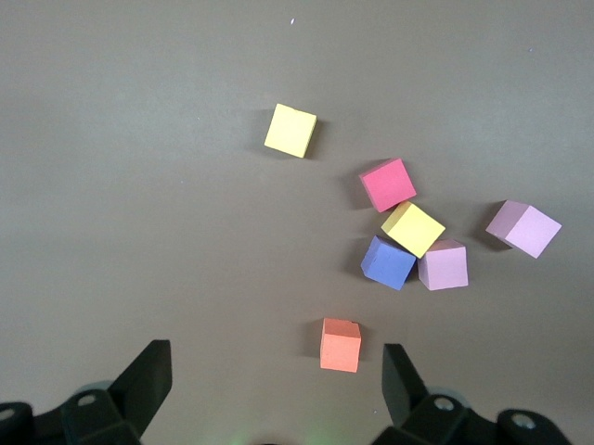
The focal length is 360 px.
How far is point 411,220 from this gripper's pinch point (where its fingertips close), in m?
0.419

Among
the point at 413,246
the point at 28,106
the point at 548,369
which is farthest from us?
the point at 548,369

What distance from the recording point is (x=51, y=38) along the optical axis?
1.854ft

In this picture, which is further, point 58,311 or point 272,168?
point 58,311

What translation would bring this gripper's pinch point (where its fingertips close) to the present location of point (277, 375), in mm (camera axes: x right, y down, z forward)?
(-32, 213, 499)

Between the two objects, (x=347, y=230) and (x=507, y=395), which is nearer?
(x=347, y=230)

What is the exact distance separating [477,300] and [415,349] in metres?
0.138

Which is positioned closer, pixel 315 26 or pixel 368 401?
pixel 315 26

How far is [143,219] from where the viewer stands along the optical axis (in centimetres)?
61.5

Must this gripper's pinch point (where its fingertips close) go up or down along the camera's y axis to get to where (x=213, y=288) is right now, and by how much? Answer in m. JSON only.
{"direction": "down", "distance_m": 0.048}

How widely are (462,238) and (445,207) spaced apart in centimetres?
6.3

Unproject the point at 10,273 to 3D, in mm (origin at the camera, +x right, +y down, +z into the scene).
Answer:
(-524, 86, 645)

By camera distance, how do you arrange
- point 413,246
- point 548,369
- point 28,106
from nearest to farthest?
1. point 413,246
2. point 28,106
3. point 548,369

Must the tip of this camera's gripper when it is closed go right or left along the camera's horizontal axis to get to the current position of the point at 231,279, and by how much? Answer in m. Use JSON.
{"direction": "left", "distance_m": 0.109}

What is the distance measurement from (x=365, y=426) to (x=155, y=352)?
25.88 inches

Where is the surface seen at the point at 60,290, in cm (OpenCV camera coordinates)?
(-43.4, 11.7, 64.8)

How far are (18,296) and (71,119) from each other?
1.124ft

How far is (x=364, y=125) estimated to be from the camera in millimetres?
571

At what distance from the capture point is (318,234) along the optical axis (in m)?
0.609

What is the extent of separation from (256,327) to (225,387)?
0.454 feet

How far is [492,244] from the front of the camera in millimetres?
599

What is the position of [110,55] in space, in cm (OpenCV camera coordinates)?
(-30.0, -27.2, 56.6)

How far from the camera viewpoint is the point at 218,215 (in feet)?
1.996

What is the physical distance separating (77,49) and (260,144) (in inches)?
12.81

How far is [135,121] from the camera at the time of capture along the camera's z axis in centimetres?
58.4

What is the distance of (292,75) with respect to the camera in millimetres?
560

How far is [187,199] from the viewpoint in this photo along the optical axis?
23.84 inches
